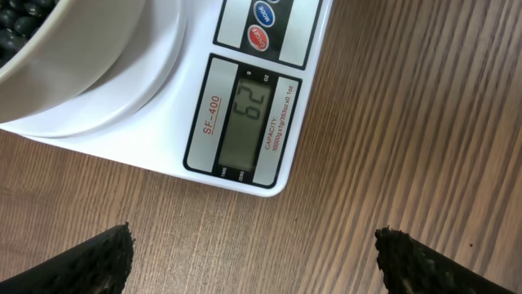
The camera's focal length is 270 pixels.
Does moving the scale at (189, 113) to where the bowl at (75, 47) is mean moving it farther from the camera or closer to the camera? closer
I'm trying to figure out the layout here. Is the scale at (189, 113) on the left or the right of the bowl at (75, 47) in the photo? right
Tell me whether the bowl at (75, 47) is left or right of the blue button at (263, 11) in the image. left
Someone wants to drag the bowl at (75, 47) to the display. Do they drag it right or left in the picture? right
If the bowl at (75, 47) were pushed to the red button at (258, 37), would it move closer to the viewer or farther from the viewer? farther
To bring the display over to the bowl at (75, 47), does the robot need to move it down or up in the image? up
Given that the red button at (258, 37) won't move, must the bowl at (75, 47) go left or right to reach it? right
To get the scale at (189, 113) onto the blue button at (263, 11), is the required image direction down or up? up
